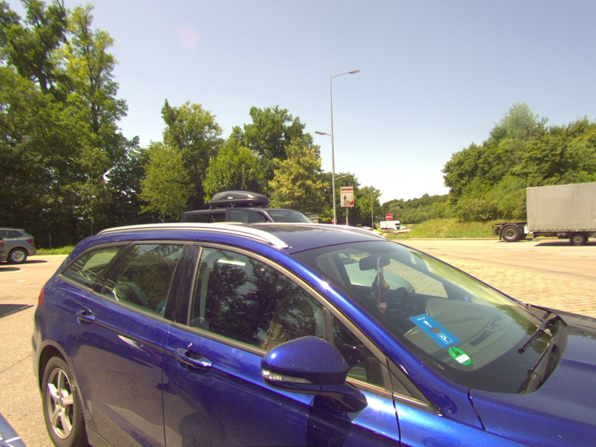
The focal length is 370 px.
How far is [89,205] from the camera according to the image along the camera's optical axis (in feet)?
95.7

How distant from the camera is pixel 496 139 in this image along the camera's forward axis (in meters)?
51.1

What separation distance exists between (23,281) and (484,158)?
48.0m

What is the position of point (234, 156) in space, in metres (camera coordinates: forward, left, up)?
(36.85, 6.42, 6.52)

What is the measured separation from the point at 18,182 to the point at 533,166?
44.4 metres

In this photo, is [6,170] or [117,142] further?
[117,142]

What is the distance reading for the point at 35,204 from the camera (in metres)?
23.8

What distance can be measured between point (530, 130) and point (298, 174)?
3311 cm

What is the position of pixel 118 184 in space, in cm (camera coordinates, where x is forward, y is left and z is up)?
(3716, 1843, 391)

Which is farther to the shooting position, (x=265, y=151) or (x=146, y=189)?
(x=265, y=151)

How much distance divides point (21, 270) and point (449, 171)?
4857 cm

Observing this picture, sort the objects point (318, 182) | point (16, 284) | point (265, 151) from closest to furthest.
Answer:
point (16, 284)
point (318, 182)
point (265, 151)

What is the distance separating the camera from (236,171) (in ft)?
113

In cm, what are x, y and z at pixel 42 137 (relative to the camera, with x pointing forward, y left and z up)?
(2791, 1995, 651)

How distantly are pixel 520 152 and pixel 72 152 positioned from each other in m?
42.7

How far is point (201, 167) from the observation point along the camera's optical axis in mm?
46263

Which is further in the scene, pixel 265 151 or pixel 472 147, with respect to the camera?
pixel 265 151

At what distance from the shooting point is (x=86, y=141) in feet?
96.1

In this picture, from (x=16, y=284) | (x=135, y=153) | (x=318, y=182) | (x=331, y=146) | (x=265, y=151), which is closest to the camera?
(x=16, y=284)

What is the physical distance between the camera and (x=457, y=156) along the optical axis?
160ft

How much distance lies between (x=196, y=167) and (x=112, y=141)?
1201cm

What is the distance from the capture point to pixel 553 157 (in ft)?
117

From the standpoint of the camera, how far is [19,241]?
15319mm
